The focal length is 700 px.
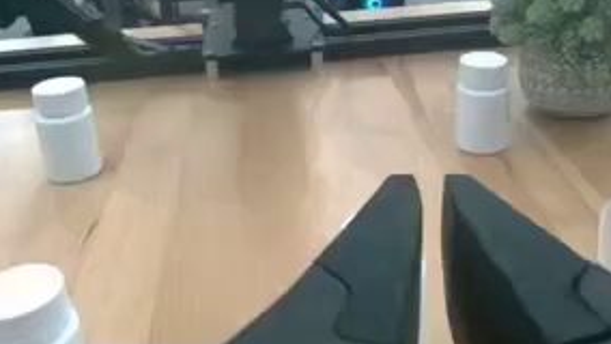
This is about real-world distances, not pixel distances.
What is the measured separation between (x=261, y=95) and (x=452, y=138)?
20.4cm

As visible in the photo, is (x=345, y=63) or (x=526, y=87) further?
(x=345, y=63)

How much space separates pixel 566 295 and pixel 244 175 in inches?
18.15

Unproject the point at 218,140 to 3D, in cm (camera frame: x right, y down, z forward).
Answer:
(-7.0, -2.7, 58.2)

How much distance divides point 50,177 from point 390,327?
508mm

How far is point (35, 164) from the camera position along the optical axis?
0.567m

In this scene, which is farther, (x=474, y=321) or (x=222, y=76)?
(x=222, y=76)

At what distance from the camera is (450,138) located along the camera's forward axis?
0.546m

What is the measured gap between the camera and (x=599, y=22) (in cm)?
47.8

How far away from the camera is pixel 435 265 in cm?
40.1

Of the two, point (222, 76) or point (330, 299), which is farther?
point (222, 76)

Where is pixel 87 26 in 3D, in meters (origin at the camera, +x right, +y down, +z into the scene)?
(-0.215, -0.145, 0.704)

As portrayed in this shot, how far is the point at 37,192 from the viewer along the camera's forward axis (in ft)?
1.724

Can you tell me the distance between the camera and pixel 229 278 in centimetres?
41.1

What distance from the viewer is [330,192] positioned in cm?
48.9

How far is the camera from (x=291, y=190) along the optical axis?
1.629ft

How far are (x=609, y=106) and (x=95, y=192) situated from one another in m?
0.399

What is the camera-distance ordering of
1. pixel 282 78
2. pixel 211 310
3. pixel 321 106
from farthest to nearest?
1. pixel 282 78
2. pixel 321 106
3. pixel 211 310

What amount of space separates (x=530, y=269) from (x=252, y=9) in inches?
26.13

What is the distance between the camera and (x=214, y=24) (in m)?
0.758

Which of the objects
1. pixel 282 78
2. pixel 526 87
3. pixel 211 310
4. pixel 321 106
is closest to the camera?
pixel 211 310

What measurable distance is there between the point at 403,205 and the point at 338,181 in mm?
410

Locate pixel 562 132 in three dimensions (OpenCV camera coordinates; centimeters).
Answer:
(20.5, -3.1, 54.0)
